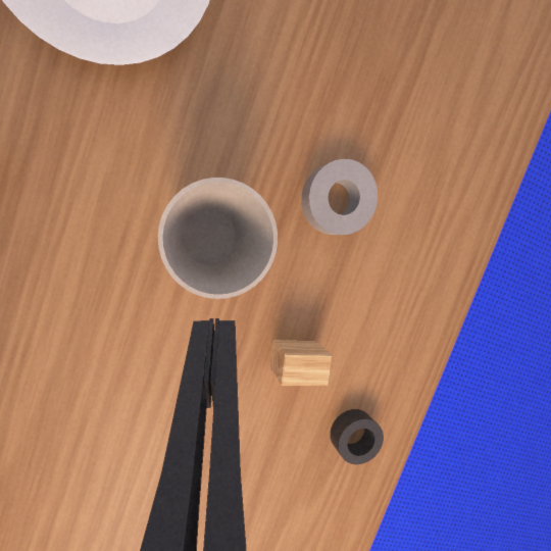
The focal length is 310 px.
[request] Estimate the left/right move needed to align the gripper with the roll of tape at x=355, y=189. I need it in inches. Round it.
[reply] Right by 5in.
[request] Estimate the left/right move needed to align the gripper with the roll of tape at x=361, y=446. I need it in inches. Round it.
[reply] Right by 6in.
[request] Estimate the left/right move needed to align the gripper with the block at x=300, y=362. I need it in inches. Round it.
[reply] Right by 3in.
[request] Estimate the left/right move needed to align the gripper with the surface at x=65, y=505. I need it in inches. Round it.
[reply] Left by 6in.
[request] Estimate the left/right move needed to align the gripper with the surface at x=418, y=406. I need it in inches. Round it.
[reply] Right by 9in.
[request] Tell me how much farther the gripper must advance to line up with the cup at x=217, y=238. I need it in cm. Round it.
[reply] 15cm.
